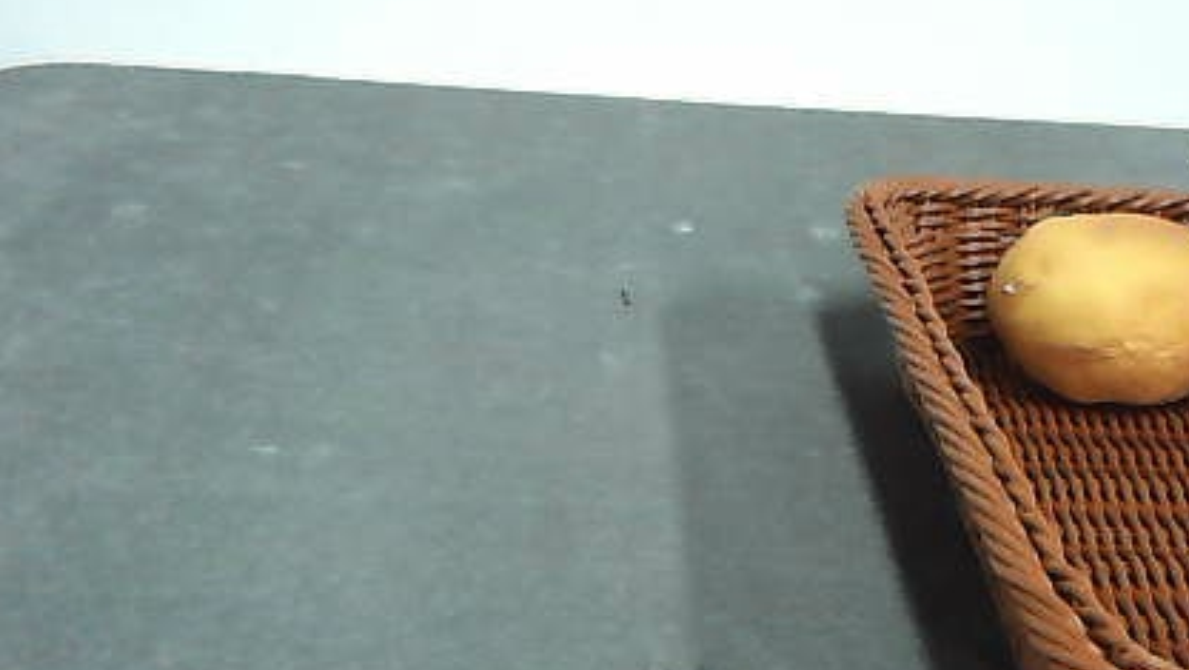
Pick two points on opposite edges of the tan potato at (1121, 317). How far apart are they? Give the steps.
Actual size ≈ 5.9 cm
Opposite edges: (1121, 215), (1121, 400)
Size in the image = 400 - 215 = 185 px
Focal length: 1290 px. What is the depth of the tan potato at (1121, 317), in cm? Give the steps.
Depth = focal length * actual size / size in the image = 1290 * 5.9 / 185 = 41.1 cm
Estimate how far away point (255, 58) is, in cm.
73.1
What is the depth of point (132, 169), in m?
0.59
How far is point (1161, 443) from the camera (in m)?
0.42
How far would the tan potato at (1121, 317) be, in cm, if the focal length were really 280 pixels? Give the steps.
Depth = focal length * actual size / size in the image = 280 * 5.9 / 185 = 8.9 cm
